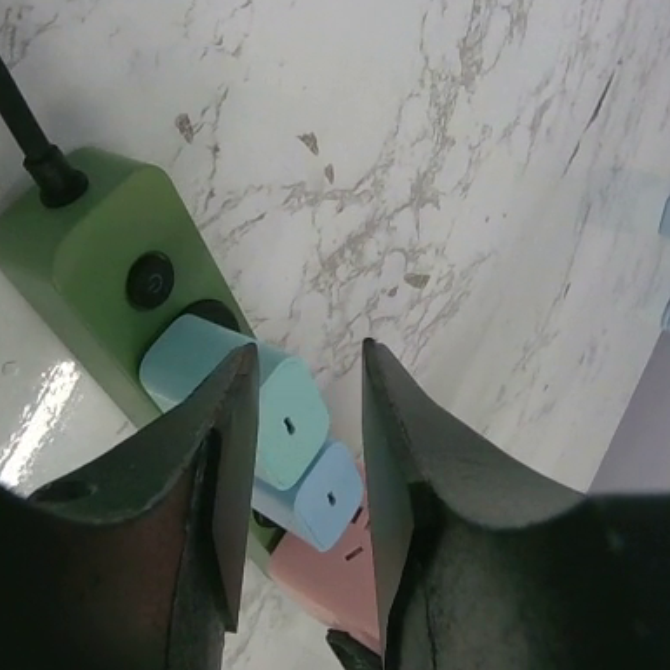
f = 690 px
In the camera's image, would moving the green power strip straight to the left head it toward the light blue plug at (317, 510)?
A. no
B. yes
-> A
If the right half of the photo were blacked out, could you still see the green power strip?
A. no
B. yes
-> B
